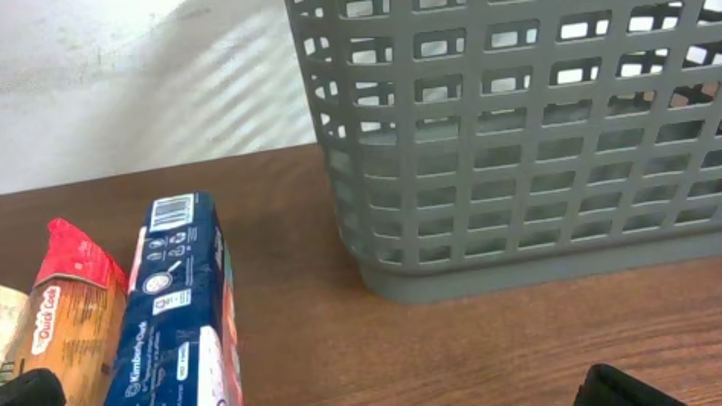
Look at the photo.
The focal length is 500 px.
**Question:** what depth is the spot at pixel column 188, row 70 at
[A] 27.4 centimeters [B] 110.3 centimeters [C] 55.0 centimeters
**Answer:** [C]

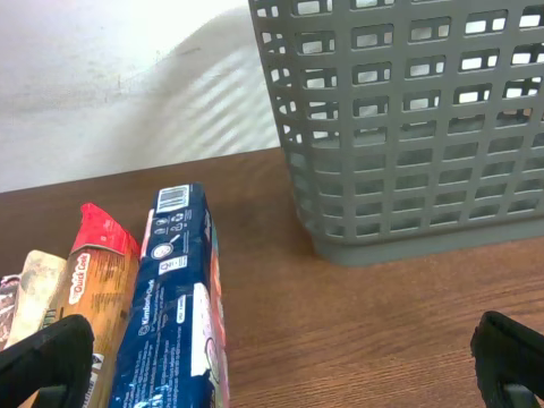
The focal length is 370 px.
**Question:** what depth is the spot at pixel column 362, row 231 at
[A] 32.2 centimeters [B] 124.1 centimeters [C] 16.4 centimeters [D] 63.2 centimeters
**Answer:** [A]

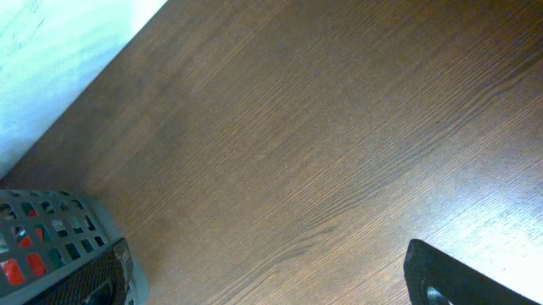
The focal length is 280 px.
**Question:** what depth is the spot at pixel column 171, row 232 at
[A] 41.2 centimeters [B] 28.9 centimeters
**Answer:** [A]

